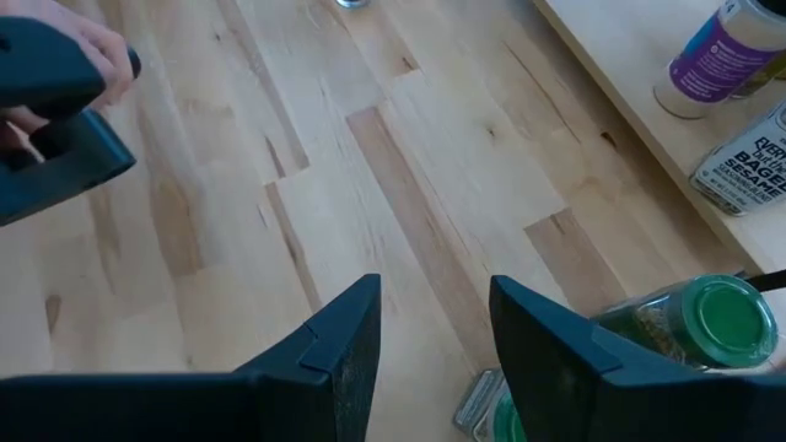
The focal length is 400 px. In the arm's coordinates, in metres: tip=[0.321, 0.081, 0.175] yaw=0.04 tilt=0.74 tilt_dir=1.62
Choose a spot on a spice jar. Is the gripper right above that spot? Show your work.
Spice jar: at (703, 321)
Going straight down, the gripper lands at: (418, 346)
Error right in the picture ≈ 0.132 m
Error up in the picture ≈ 0.002 m
Picture right, in the arm's axes = (cos(yaw), sin(yaw)) = (cos(0.04), sin(0.04)) = (0.999, 0.040)
Picture up, in the arm's axes = (-sin(yaw), cos(yaw)) = (-0.040, 0.999)
Move = error right × picture right + error up × picture up = 0.132 × (0.999, 0.040) + 0.002 × (-0.040, 0.999) = (0.132, 0.007) m
Goal = tip + move = (0.321, 0.081) + (0.132, 0.007) = (0.453, 0.088) m
Distance to move = √(0.132² + 0.007²) = 0.132 m
Lined up (within 0.02 m)? 0.132 ≥ 0.02, so no
